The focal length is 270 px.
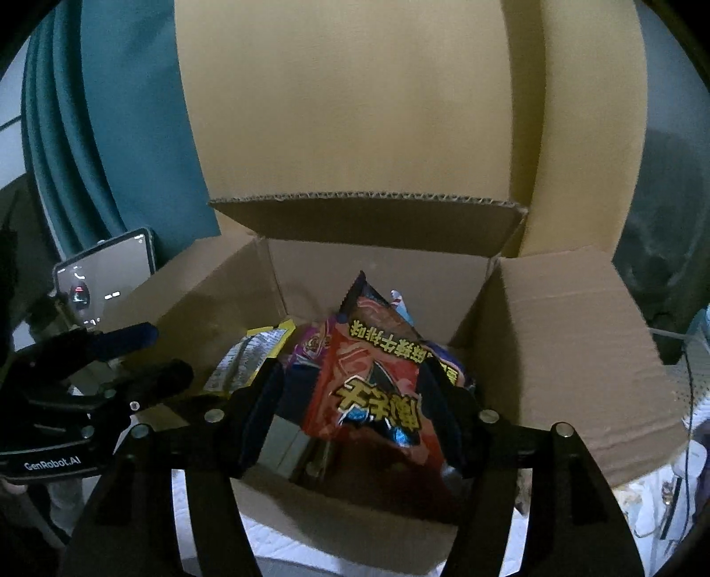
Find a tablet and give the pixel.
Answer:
(106, 275)

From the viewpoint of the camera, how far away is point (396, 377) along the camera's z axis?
14.6 cm

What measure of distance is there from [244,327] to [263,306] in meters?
0.041

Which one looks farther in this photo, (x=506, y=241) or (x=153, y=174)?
(x=153, y=174)

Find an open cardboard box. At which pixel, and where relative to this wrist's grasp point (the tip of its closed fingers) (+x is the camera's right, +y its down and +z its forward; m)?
(564, 337), offset (0.135, -0.007, 0.005)

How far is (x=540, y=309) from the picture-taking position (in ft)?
0.533

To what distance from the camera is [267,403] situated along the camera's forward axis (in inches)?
3.65

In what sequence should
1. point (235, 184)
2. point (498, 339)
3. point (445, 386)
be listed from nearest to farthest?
1. point (445, 386)
2. point (498, 339)
3. point (235, 184)

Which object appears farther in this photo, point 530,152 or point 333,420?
point 530,152

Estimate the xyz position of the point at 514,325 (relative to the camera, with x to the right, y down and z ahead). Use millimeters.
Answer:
(112, 24, 164)

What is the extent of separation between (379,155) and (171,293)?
0.245 m

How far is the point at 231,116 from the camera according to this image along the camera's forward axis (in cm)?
21.9

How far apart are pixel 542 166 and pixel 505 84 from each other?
86 millimetres

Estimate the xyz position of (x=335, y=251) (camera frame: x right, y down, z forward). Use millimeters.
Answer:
(-18, -43, 302)

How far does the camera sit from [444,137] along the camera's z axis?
215mm

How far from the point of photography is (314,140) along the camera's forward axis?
0.745ft

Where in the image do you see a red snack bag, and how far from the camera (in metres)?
(377, 381), 0.137 metres

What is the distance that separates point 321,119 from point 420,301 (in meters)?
0.216

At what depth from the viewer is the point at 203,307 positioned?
0.248m

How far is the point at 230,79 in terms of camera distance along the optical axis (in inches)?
7.43
